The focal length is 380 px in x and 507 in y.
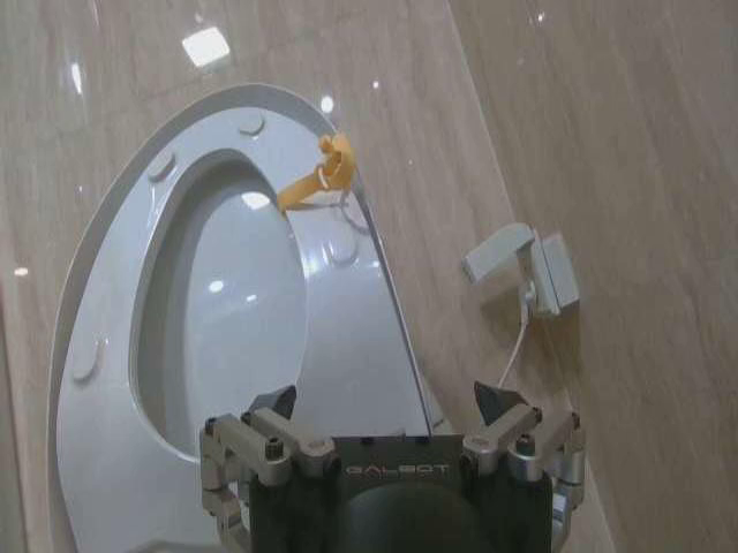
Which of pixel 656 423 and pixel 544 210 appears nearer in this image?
pixel 656 423

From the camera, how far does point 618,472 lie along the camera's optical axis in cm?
56.8

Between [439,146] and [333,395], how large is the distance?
0.474 metres

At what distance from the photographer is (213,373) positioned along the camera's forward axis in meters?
0.450

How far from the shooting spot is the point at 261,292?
18.37 inches

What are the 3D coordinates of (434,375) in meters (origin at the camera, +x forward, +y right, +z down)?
(0.631, 0.103, 0.120)

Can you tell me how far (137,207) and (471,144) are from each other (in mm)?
550

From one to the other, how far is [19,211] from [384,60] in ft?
2.645

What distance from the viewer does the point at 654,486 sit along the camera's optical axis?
49.8 cm

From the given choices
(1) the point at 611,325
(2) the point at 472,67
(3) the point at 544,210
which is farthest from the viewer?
(2) the point at 472,67

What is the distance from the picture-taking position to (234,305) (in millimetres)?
467

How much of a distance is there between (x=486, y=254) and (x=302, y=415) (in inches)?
14.14

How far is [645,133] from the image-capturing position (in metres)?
0.375

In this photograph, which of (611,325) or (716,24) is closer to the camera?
(716,24)

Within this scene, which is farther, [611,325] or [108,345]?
[611,325]

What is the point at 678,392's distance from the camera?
16.39 inches

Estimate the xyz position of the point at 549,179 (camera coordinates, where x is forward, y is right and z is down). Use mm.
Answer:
(566, 268, -116)

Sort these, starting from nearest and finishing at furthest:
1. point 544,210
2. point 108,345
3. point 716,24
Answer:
point 716,24, point 108,345, point 544,210

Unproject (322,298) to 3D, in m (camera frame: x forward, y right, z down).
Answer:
(0.377, -0.051, 0.014)

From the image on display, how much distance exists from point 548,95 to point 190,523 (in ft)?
1.924

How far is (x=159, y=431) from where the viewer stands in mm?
400

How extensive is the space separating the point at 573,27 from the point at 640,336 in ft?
0.958

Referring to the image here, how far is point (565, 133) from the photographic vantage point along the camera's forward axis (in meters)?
0.502
